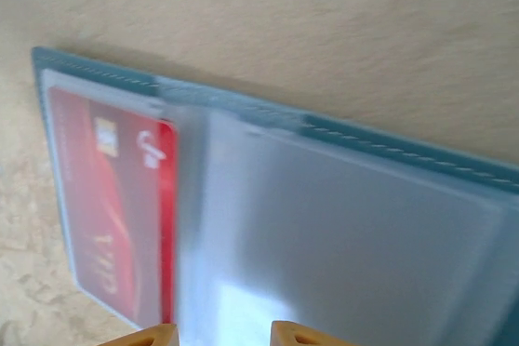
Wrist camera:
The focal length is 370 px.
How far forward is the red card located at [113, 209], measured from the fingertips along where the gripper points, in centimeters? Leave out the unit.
4.0

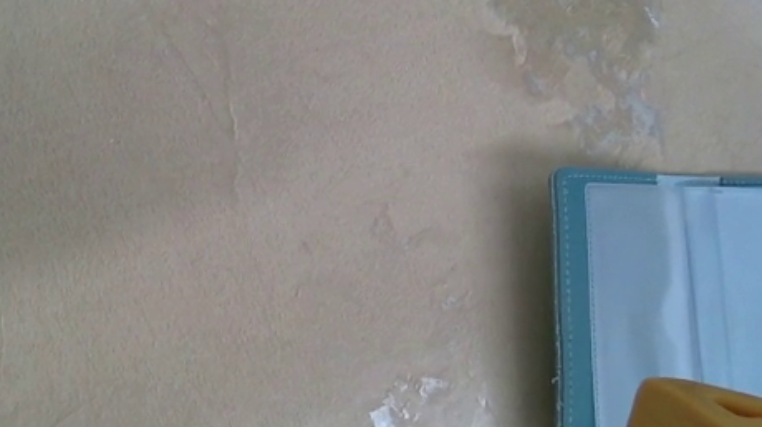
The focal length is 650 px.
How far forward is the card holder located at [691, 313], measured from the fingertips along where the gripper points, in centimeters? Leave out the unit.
12.8

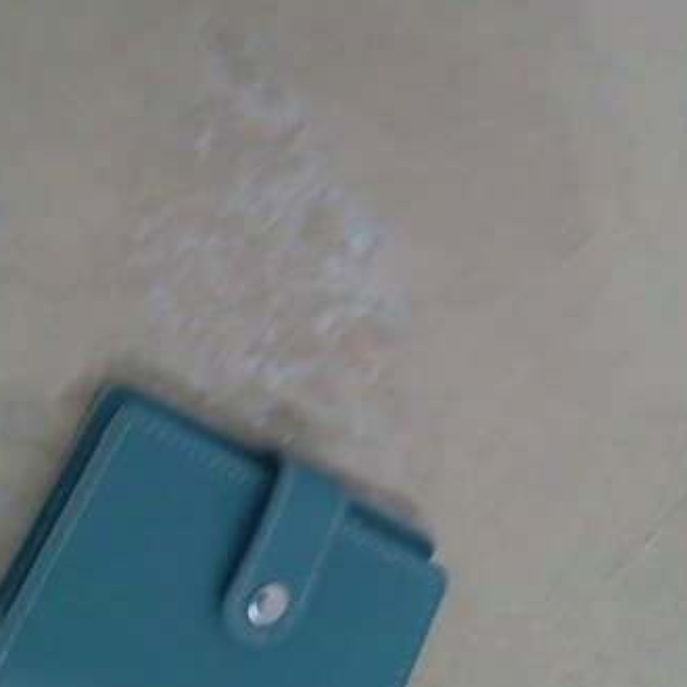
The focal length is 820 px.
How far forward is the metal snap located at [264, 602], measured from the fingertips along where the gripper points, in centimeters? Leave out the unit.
7.3

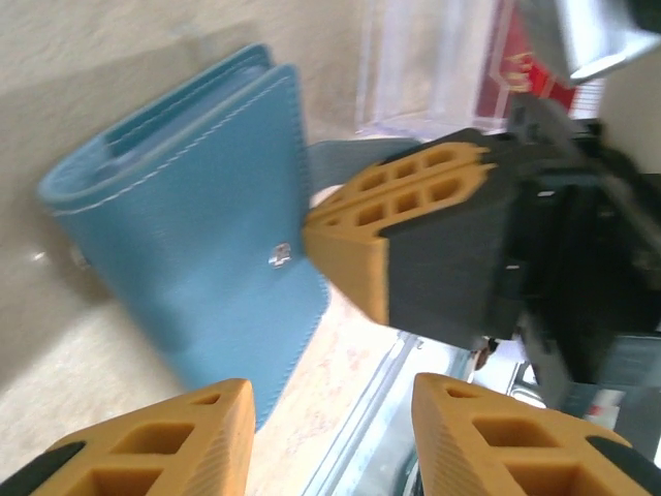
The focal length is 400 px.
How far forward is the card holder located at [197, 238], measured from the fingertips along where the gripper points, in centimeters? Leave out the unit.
2.0

